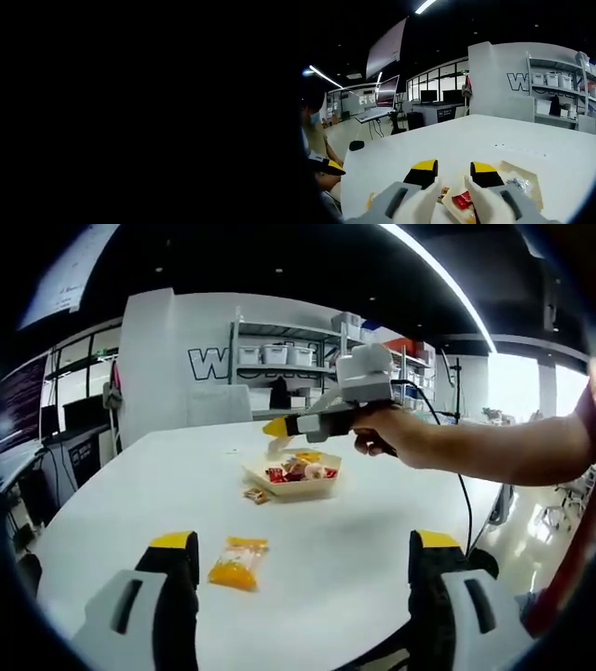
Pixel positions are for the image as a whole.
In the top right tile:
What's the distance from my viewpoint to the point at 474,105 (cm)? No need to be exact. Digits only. 271
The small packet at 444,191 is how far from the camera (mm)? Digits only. 173
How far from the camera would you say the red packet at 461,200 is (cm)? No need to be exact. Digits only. 14
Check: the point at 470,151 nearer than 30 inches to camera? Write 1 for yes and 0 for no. 1
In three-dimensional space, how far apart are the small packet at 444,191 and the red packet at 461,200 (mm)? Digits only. 50
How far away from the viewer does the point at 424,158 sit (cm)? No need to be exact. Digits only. 31
